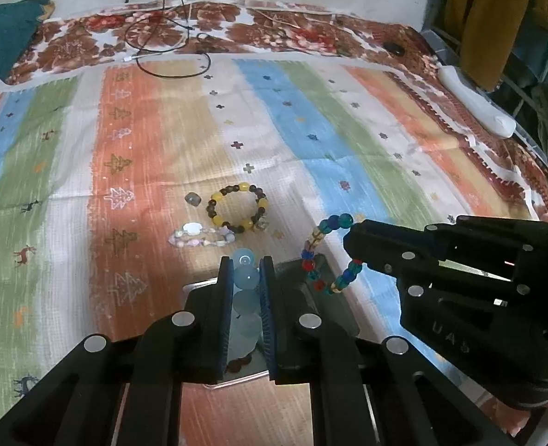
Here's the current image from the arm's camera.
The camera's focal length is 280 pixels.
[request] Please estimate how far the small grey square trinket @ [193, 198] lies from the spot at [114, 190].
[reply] ~111 mm
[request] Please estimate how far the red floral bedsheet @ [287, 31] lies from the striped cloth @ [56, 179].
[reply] ~814 mm
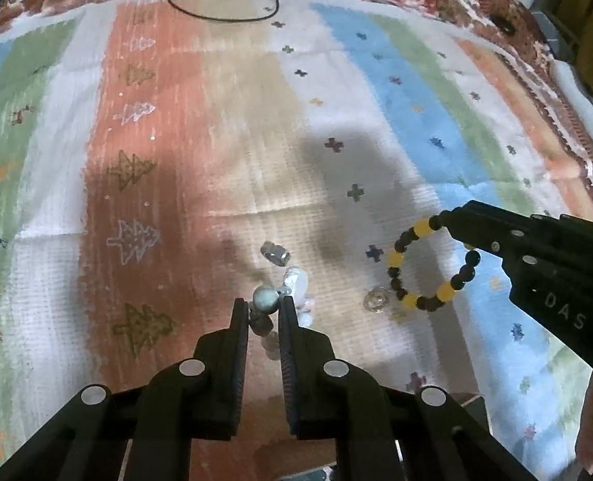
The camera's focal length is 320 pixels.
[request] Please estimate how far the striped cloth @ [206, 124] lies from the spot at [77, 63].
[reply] ~202 mm
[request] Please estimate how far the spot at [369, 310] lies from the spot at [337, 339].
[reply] ~35 mm
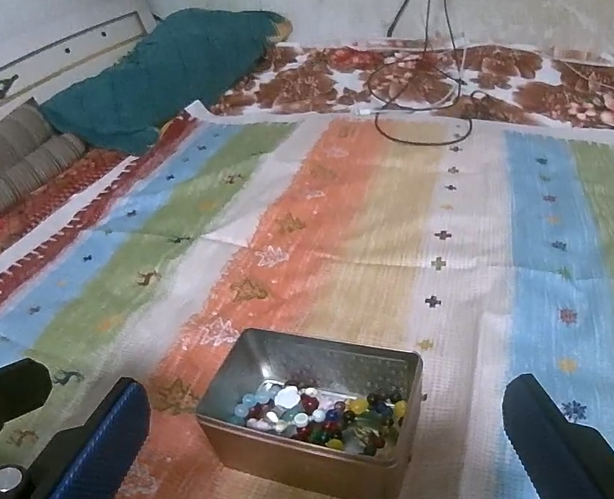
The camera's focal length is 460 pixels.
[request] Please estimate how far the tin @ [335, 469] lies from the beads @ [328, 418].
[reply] ~76 mm
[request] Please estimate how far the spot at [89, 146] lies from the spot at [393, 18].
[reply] ~794 mm
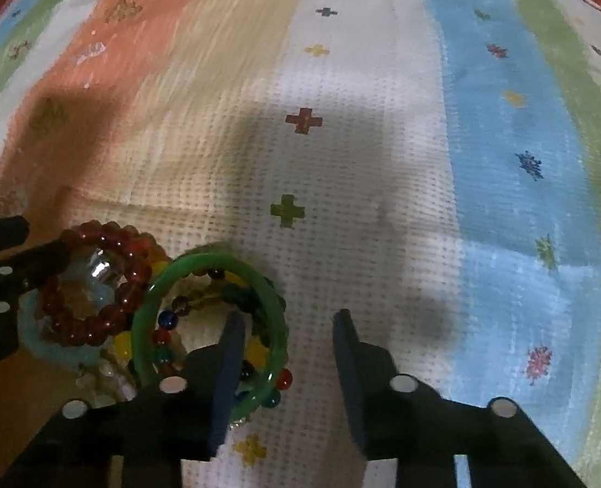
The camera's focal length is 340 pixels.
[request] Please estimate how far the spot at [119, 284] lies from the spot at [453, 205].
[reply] ~172 mm
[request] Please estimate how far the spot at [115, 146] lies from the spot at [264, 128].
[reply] ~93 mm
